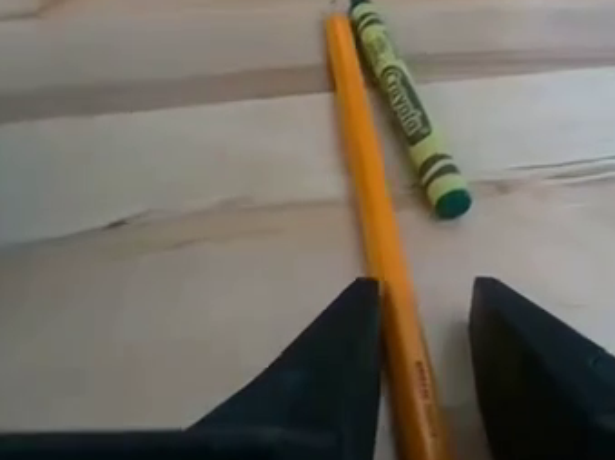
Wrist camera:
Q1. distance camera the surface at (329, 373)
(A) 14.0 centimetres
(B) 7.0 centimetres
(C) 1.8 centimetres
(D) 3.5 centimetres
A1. B

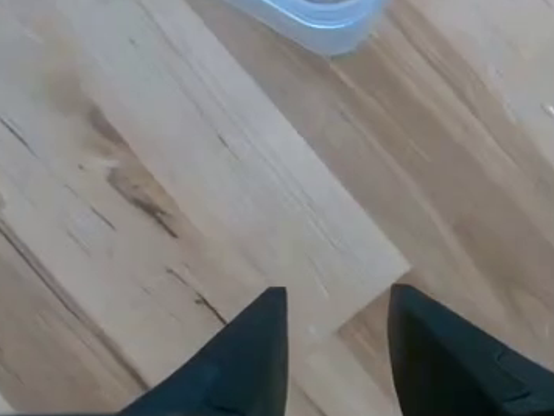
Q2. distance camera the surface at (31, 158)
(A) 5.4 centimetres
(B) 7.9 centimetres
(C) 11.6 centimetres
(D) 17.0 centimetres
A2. D

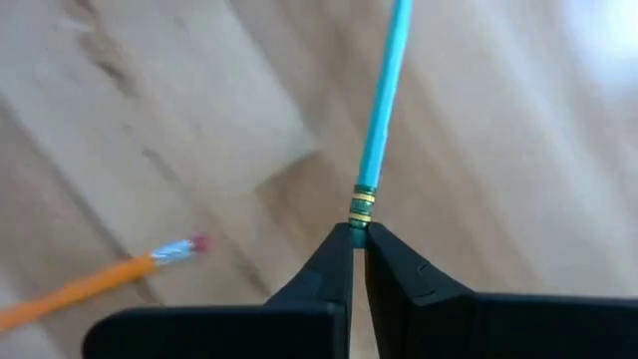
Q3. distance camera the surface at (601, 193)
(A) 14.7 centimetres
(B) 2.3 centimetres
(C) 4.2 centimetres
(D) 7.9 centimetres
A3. A

